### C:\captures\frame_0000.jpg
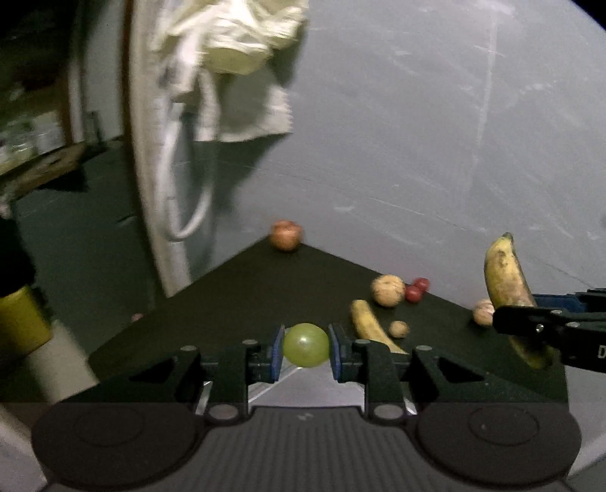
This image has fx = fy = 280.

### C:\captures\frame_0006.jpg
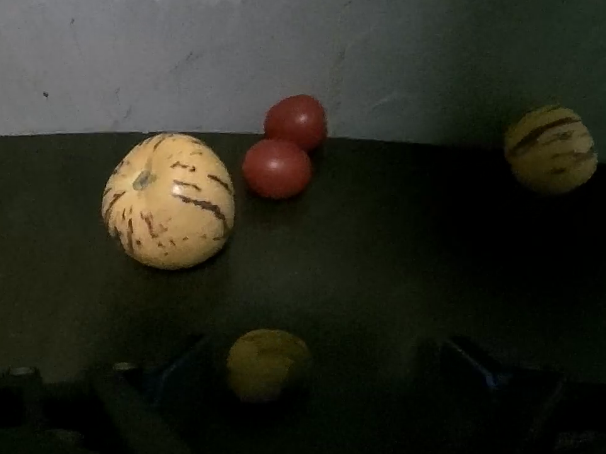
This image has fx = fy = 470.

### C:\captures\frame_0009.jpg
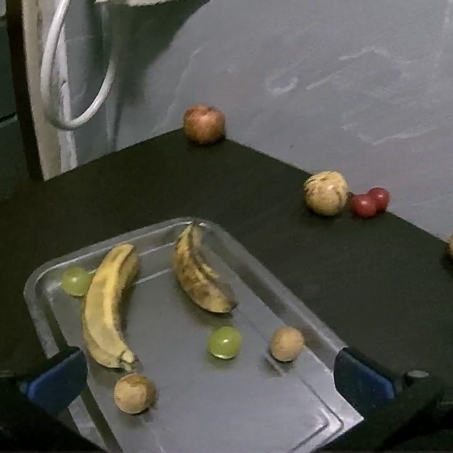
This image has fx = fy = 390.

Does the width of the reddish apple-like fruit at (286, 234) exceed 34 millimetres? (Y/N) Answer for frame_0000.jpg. Y
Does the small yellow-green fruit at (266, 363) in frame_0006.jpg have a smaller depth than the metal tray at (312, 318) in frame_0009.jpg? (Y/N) Y
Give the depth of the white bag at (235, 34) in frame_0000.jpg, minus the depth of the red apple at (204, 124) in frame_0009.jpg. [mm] -254
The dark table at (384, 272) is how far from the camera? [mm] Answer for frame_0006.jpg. 203
